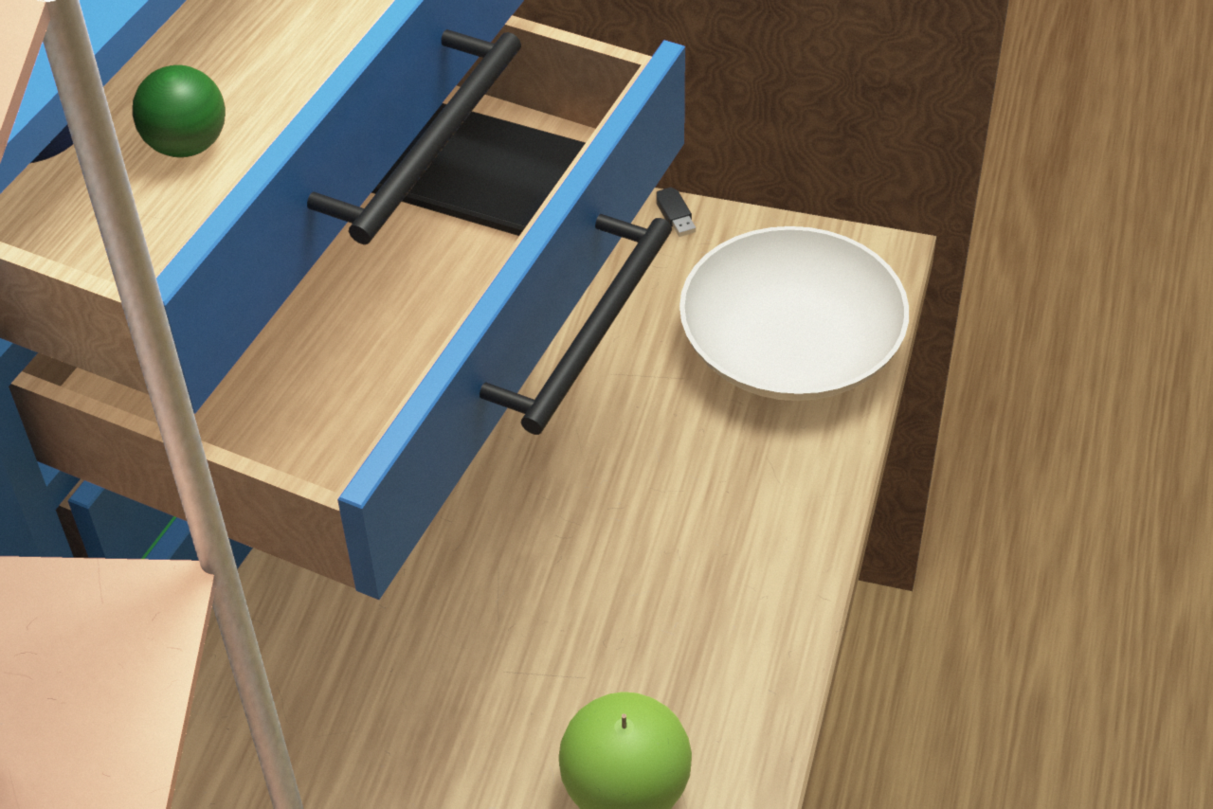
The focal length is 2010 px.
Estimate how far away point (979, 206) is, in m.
2.46
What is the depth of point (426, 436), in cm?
88.3
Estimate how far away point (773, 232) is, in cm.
127.1
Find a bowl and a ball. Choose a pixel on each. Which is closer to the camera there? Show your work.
Bowl: at (794, 313), depth ≈ 126.6 cm
Ball: at (178, 111), depth ≈ 91.9 cm
Comparison: 91.9 < 126.6
Closer to the camera: ball
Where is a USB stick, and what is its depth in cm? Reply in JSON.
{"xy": [675, 210], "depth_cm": 132.3}
